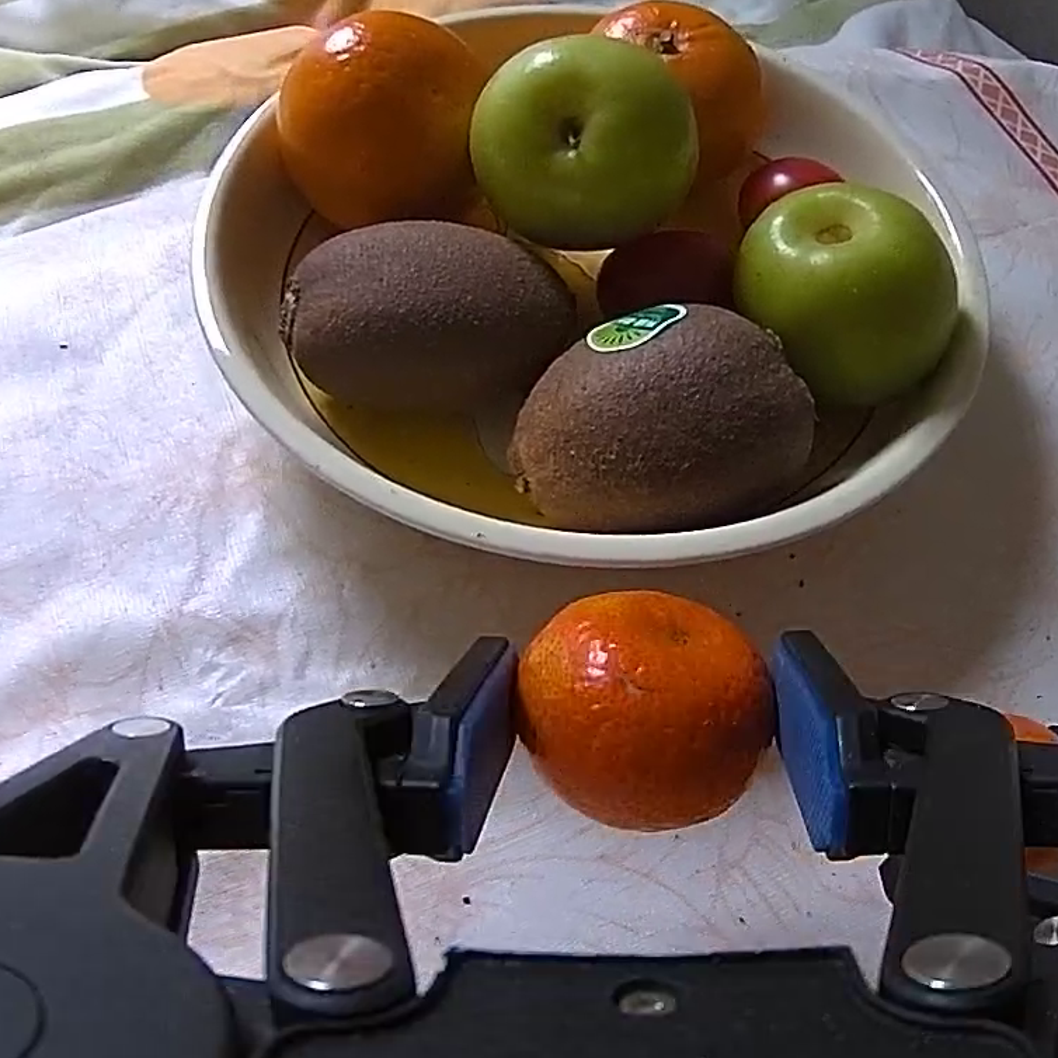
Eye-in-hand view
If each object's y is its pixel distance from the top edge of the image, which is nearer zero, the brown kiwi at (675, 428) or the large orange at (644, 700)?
the brown kiwi
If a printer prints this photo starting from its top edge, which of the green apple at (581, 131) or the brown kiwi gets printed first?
the green apple
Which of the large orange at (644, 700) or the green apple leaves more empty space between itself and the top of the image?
the large orange
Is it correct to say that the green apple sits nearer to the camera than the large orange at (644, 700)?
no
